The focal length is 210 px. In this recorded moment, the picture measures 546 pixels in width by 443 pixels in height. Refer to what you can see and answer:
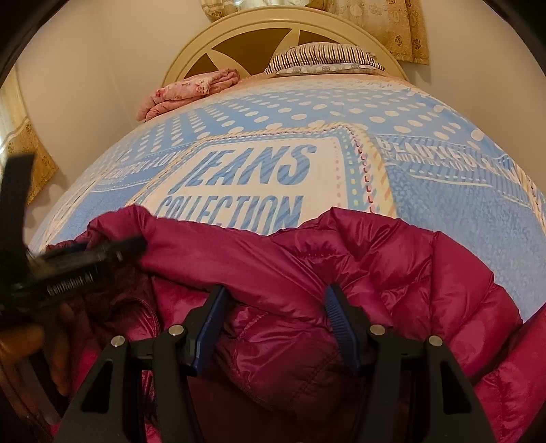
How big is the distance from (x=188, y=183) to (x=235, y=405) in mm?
238

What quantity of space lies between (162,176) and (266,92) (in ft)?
1.608

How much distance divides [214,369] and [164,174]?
0.932 feet

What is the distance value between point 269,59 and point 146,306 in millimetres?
1452

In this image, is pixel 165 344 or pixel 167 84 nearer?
pixel 165 344

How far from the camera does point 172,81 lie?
3.765 feet

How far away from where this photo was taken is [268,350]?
8.6cm

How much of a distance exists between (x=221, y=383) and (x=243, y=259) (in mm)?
68

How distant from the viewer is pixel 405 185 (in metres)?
0.164

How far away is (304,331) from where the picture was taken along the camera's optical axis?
0.091m

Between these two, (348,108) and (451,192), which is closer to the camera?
(451,192)

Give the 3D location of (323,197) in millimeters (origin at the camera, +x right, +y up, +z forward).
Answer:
(41, 33, 175)

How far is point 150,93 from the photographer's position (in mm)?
1263

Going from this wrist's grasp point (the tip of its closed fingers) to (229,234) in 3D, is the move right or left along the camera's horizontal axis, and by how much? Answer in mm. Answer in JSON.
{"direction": "left", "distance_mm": 28}

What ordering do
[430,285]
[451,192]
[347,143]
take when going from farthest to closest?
[347,143] > [451,192] > [430,285]

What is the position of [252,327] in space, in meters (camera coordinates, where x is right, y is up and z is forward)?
(-0.011, -0.045, 0.096)

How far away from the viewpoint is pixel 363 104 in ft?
1.143

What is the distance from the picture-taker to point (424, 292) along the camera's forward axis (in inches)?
3.47

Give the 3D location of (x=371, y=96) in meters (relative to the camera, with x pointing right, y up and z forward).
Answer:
(0.238, 0.346, 0.394)

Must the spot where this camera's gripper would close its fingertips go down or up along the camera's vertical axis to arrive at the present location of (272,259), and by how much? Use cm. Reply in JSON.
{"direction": "up", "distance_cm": 2.4}

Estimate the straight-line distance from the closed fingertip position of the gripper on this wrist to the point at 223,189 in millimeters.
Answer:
131

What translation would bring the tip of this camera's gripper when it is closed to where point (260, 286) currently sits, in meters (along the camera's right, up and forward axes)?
(-0.008, 0.011, -0.026)

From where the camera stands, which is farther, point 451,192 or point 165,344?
point 451,192

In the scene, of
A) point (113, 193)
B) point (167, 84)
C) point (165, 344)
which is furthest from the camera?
point (167, 84)

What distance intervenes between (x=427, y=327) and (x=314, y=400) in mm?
65

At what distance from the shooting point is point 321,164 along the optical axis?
207mm

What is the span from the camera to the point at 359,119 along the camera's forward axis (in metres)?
0.289
